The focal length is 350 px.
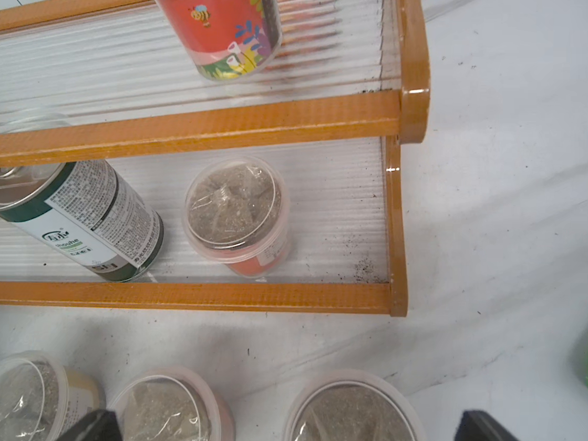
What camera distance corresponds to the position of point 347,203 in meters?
0.38

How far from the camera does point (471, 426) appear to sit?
3.54 inches

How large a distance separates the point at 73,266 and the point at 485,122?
1.581 ft

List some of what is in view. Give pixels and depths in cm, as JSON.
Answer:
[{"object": "shelf", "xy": [124, 132], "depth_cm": 20.2}]

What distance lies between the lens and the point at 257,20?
0.21 m

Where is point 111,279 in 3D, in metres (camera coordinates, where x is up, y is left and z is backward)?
(-0.054, 0.177, -0.339)

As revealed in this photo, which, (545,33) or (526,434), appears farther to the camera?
(545,33)

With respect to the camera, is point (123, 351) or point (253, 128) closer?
point (253, 128)

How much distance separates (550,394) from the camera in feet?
0.87

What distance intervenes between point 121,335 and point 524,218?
40.2cm

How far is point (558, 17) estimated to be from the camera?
0.44 meters

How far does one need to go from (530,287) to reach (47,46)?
458 mm

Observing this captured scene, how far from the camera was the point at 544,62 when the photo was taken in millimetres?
427

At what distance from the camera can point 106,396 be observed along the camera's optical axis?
29.8 centimetres

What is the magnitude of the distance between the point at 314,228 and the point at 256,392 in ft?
0.51

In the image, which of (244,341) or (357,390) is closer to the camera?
(357,390)

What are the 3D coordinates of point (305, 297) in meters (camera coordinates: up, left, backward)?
(-0.064, -0.010, -0.314)

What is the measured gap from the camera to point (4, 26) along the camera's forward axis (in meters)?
0.31
